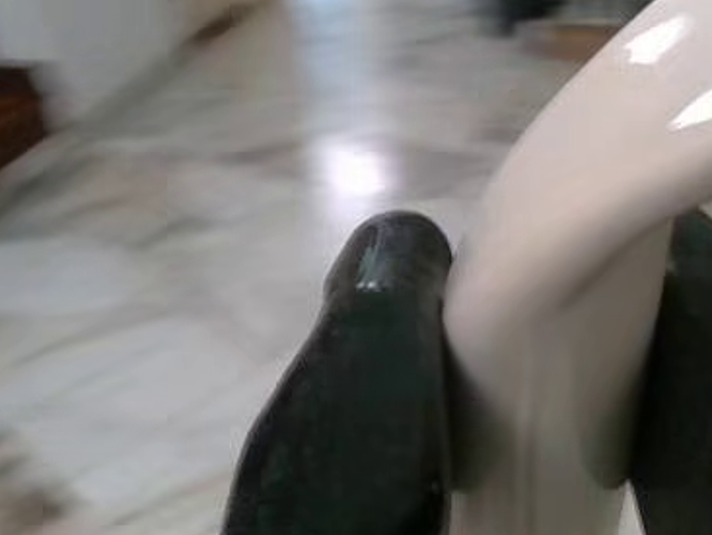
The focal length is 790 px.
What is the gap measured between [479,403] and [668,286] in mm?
21

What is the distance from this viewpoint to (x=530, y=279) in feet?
0.205

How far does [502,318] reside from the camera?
6.6 cm

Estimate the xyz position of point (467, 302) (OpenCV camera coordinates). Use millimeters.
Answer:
(10, 3, 68)

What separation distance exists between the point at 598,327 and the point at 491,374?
0.011 m

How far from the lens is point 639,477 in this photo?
0.076 meters

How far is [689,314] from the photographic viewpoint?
6.8cm

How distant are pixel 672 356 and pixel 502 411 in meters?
0.016

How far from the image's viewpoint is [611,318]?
2.52 inches

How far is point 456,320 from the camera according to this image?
7.0 centimetres

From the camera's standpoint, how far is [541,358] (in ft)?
0.217

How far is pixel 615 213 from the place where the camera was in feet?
0.187

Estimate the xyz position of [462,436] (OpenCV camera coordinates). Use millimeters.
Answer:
(10, 16, 76)

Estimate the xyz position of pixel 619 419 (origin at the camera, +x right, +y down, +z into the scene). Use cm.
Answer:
(2.5, 1.4, 7.2)

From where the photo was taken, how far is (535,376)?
2.66 inches
